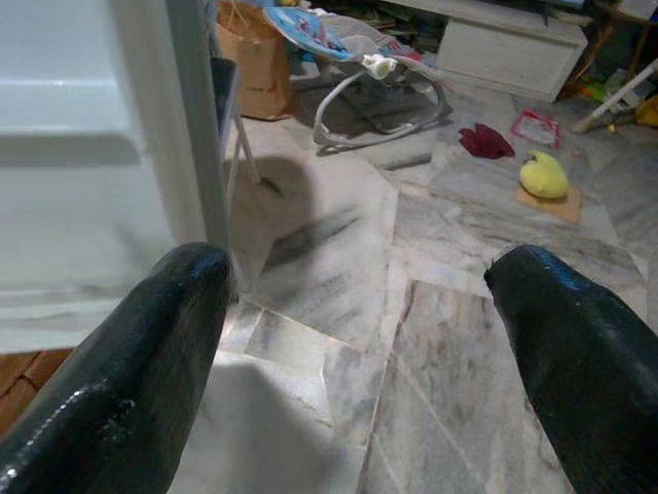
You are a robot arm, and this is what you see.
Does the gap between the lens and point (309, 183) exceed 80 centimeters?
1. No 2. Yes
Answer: 2.
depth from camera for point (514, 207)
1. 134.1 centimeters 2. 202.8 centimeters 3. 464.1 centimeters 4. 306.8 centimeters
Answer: 1.
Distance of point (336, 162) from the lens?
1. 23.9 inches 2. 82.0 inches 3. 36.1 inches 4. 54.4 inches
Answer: 4.
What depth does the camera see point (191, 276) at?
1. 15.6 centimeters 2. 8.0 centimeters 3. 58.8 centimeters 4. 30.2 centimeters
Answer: 2.
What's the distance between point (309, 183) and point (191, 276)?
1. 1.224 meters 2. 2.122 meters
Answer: 1.
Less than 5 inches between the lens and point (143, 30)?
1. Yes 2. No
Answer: 2.
